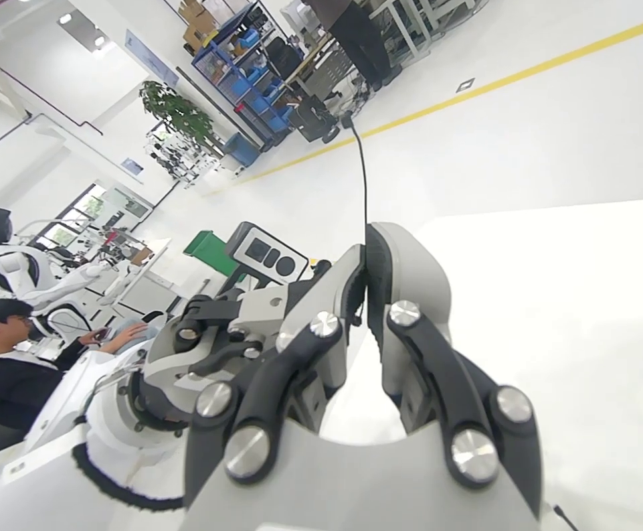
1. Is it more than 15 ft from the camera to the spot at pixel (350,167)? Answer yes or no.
no
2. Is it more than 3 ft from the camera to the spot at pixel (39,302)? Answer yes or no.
yes
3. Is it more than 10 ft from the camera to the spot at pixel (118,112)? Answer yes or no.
yes
